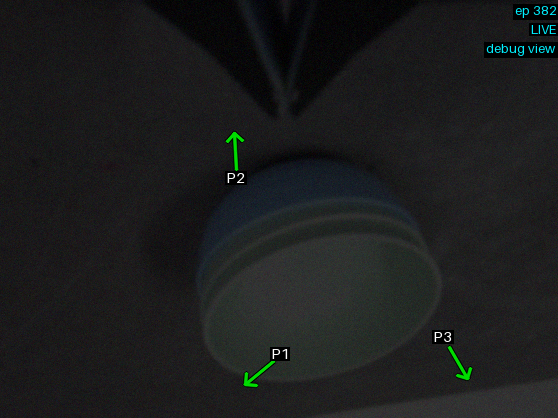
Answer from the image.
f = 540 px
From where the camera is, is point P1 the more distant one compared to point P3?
nope
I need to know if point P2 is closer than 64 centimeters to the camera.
yep
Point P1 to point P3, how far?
about 35.0 centimeters
